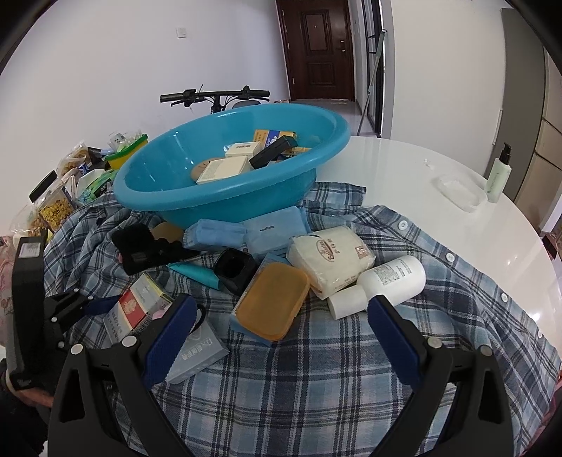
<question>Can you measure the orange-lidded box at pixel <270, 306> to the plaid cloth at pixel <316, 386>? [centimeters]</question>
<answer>Roughly 7.7 centimeters.</answer>
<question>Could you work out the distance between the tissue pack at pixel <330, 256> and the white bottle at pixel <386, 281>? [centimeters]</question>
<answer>That's roughly 5.3 centimeters.</answer>
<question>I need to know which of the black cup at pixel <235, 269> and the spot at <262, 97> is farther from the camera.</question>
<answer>The spot at <262, 97> sits farther back.</answer>
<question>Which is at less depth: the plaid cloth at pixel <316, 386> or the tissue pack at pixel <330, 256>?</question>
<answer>The plaid cloth.</answer>
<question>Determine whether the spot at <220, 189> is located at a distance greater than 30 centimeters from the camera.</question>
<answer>No</answer>
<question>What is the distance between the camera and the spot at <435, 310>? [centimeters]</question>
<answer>Roughly 16.3 centimeters from the viewpoint.</answer>
